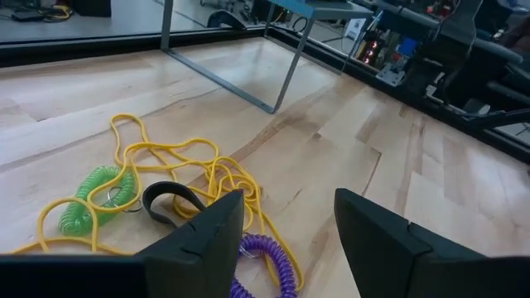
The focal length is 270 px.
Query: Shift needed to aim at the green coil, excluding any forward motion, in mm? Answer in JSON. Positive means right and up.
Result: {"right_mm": -126, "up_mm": -38}
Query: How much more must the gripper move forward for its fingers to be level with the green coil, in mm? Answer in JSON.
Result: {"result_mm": 41}
